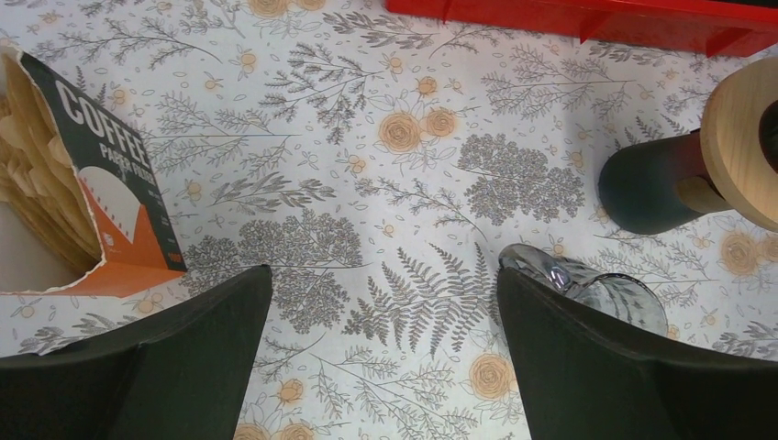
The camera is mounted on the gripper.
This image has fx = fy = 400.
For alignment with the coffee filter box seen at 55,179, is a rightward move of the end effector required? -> no
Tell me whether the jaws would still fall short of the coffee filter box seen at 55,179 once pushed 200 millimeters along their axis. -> no
